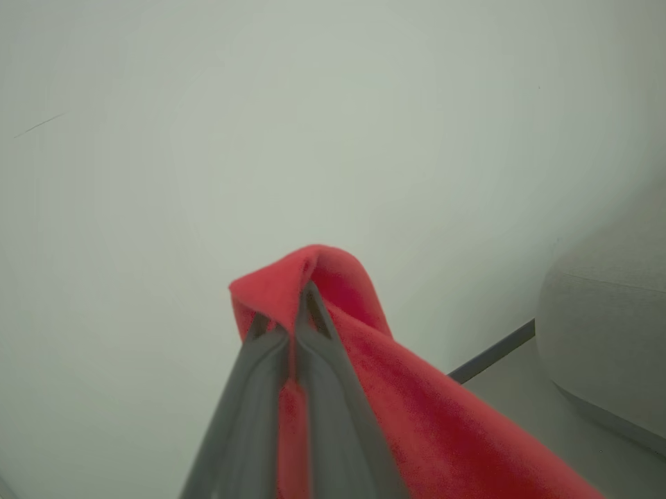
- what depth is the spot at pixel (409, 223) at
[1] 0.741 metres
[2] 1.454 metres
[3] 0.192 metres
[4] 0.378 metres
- [1] 0.741 metres
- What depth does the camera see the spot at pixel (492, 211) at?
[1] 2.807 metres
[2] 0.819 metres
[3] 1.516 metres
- [2] 0.819 metres
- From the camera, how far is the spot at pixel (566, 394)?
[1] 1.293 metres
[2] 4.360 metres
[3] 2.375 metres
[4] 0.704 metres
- [4] 0.704 metres
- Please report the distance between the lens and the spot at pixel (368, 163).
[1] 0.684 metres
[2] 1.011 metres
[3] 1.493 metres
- [1] 0.684 metres
